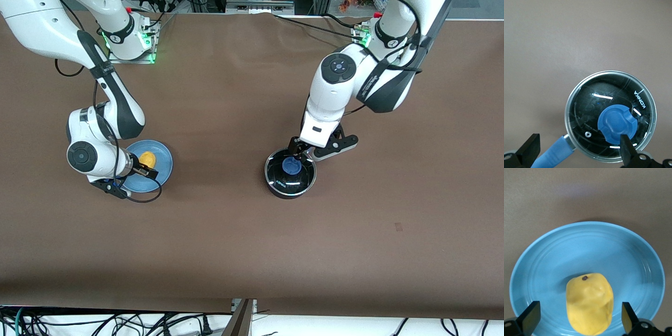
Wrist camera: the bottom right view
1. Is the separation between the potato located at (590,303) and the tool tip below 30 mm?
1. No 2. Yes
2
